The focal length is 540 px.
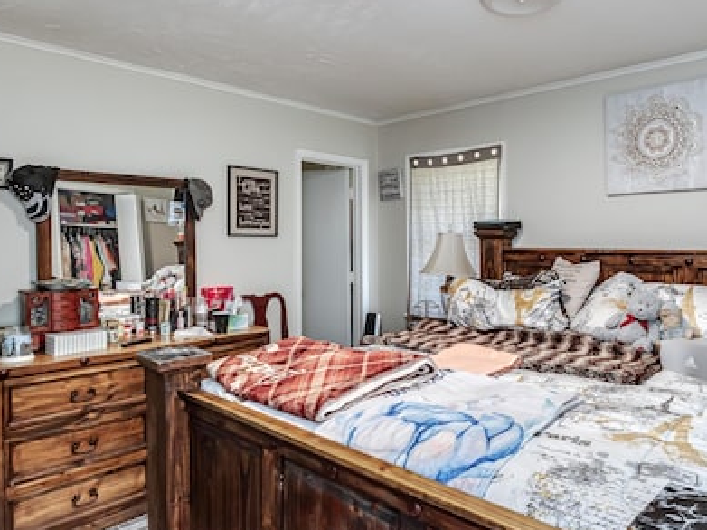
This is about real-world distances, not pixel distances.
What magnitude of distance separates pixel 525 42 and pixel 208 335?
2.44 meters

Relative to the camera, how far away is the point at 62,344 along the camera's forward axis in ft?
9.55

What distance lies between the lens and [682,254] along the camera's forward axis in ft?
9.23

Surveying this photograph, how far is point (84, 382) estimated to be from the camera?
2.87 meters

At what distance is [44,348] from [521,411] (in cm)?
251

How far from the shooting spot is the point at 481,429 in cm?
131

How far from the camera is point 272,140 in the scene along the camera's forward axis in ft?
13.4

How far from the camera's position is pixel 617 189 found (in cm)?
314

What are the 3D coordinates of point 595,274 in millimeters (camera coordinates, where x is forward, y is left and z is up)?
(3045, -1442, -54)

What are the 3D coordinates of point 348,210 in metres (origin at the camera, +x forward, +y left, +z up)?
(4.78, 0.02, 0.48)

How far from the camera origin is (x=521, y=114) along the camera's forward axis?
366cm

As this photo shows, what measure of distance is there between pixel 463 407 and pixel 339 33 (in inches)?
79.5

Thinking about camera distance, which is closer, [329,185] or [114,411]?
[114,411]

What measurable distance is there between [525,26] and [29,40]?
2544 millimetres

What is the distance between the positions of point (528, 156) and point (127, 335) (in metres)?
2.73

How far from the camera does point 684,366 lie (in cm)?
202

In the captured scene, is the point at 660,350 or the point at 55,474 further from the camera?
the point at 55,474

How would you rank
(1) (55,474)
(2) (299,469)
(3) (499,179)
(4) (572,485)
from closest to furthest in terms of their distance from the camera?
(4) (572,485) → (2) (299,469) → (1) (55,474) → (3) (499,179)

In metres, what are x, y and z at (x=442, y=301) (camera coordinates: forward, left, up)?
(4.20, -0.71, -0.28)

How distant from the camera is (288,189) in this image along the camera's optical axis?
13.7ft

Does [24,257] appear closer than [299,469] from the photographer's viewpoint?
No

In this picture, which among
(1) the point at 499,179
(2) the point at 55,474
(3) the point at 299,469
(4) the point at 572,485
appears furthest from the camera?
(1) the point at 499,179

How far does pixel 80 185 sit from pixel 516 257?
2.68 m
